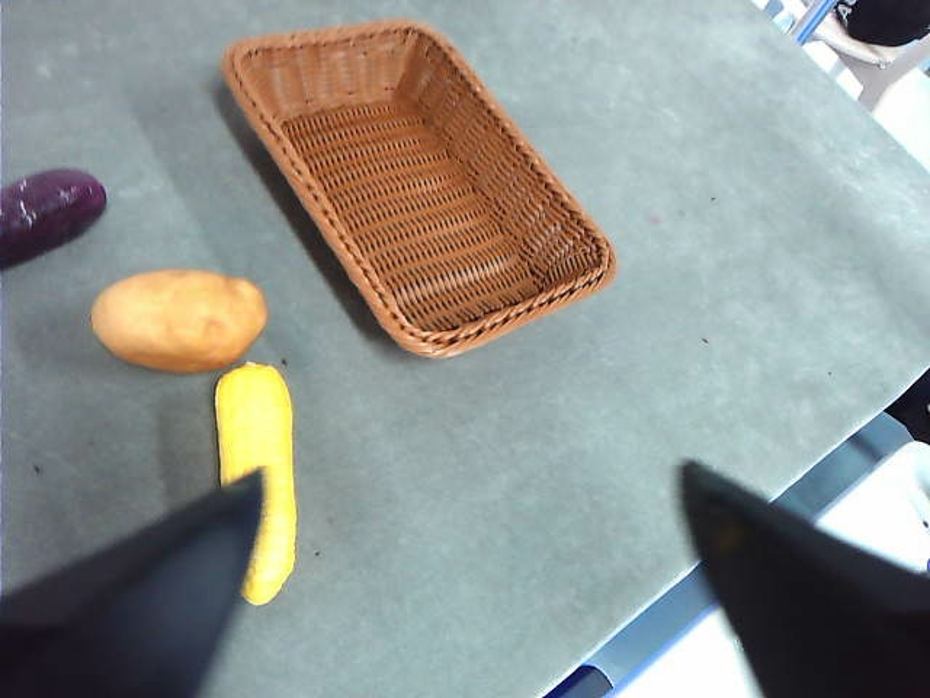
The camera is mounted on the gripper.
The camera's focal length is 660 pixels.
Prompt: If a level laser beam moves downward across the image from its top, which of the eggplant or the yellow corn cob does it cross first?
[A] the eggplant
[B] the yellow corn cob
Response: A

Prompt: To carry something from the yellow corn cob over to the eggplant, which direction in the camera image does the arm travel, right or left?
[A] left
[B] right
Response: A

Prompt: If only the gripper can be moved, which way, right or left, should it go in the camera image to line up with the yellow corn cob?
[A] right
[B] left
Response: B

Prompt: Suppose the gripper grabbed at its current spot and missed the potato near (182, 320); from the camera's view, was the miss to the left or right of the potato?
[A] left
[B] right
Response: B

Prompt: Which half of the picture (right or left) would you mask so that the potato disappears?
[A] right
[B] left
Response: B

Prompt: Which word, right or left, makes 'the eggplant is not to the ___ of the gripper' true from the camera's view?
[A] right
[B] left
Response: A

